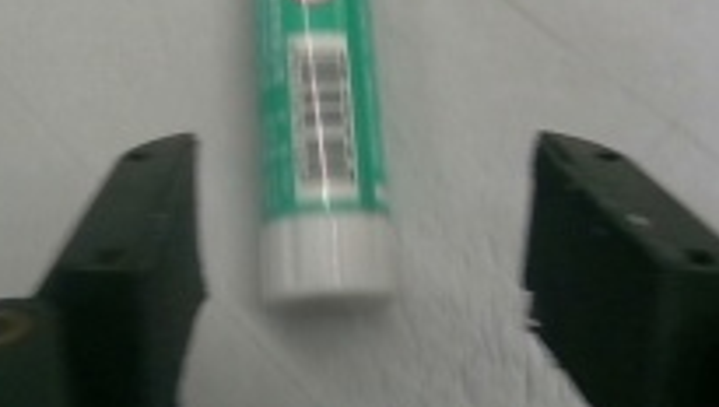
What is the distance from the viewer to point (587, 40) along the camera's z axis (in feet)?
0.562

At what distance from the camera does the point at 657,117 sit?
0.167 metres

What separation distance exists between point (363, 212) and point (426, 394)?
39mm

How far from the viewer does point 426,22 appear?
6.79 inches

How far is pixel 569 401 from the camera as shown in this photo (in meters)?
0.154

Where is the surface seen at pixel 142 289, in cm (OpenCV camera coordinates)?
(-2.0, 0.8, 7.1)

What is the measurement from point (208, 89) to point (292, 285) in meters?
0.052

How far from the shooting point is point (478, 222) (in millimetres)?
162

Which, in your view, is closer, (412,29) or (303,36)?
(303,36)

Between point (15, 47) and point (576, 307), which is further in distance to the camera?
point (15, 47)

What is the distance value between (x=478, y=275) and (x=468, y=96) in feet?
0.128

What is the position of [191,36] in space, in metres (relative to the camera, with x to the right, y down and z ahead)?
(-0.039, -0.039, 0.173)

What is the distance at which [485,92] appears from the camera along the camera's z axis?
6.63 inches

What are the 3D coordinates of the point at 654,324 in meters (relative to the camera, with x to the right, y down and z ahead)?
(0.027, 0.011, 0.075)

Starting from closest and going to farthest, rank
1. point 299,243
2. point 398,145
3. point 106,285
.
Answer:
1. point 106,285
2. point 299,243
3. point 398,145

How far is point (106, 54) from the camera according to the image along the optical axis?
0.564ft

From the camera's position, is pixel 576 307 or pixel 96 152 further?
pixel 96 152

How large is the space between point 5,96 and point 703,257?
15.1cm

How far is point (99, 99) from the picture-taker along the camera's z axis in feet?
0.555

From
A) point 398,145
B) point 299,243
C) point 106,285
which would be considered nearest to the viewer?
point 106,285

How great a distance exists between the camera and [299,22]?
0.146 metres

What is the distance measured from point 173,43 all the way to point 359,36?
0.049 meters

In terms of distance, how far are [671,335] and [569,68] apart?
106mm
